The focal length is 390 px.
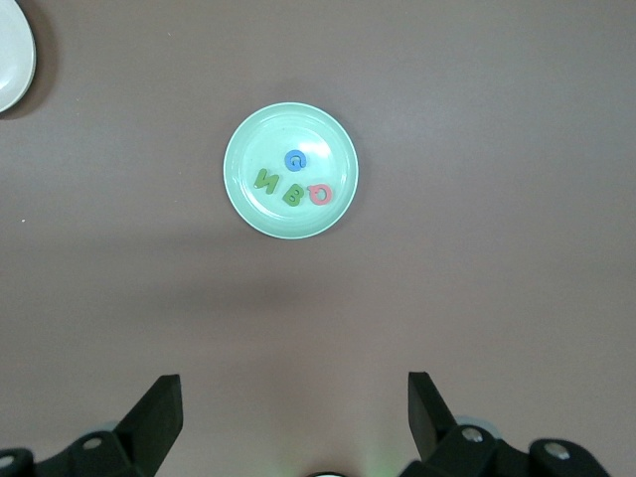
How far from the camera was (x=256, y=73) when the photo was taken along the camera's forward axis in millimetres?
564

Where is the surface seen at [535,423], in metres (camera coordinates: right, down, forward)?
(0.370, 0.316, 0.655)

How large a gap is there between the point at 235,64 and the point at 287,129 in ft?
0.399

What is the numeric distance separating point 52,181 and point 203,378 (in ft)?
1.310

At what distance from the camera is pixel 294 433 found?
0.667m

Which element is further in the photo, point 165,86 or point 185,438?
point 185,438

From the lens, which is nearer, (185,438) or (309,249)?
(309,249)

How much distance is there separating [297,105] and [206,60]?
0.505 feet

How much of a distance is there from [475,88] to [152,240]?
1.793ft

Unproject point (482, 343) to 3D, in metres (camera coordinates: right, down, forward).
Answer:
(0.268, 0.170, 0.631)

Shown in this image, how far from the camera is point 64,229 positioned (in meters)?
0.612

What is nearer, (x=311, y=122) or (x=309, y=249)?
(x=311, y=122)

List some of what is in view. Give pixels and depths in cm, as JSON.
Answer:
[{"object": "pale mint green round plate", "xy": [241, 199], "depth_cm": 58.1}]

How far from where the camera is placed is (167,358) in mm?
647

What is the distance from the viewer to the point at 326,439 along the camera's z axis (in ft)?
2.193

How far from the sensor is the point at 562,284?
0.611 meters

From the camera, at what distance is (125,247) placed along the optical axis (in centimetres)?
61.5

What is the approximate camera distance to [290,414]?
66.1 cm
